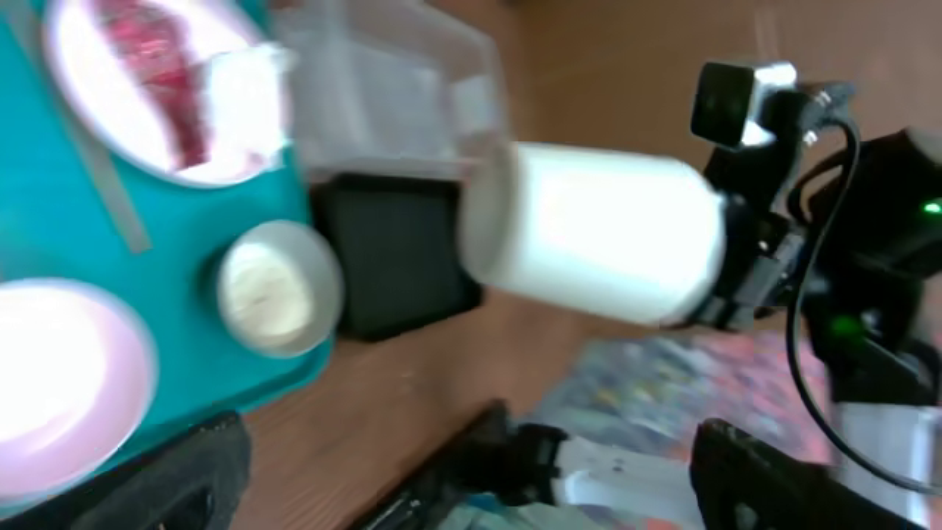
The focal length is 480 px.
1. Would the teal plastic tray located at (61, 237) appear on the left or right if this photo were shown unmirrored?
Left.
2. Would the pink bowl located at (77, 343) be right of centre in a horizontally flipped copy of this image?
Yes.
